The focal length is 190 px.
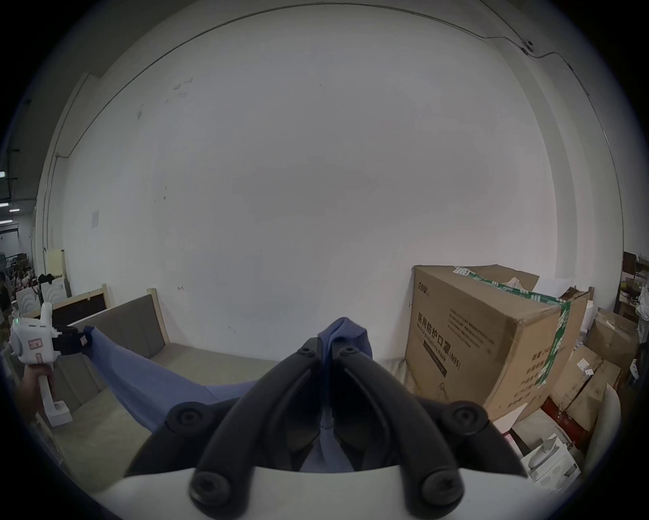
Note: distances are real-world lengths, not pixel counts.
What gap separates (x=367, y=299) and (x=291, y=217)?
0.507 m

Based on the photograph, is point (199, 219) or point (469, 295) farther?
point (199, 219)

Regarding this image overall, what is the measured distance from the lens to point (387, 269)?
840mm

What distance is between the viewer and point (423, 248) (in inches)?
31.82

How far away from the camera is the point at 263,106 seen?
2.474 feet

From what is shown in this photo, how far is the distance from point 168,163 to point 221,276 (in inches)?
31.23

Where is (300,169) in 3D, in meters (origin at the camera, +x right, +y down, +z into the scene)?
(-0.108, -0.406, 0.797)

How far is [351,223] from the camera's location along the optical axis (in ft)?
2.690

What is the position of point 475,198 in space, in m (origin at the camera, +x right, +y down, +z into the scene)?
(0.768, -0.316, 0.749)

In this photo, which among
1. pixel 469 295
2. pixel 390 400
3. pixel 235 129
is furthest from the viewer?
pixel 235 129

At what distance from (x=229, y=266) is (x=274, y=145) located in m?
0.622

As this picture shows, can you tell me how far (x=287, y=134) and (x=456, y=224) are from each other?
91.7 cm

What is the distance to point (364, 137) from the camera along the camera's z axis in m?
0.759

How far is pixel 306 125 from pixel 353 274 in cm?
73.8

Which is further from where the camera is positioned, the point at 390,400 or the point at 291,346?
the point at 291,346

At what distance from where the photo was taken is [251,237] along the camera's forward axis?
0.850 metres

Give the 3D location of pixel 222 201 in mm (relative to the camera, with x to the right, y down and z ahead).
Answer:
(-499, -287, 833)

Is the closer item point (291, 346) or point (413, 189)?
point (413, 189)

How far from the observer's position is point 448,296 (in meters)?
0.525

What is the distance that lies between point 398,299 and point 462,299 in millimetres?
421

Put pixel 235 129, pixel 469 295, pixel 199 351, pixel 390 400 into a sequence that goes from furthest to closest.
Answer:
1. pixel 199 351
2. pixel 235 129
3. pixel 469 295
4. pixel 390 400

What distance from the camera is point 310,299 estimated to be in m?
0.876

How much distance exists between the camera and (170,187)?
833 millimetres
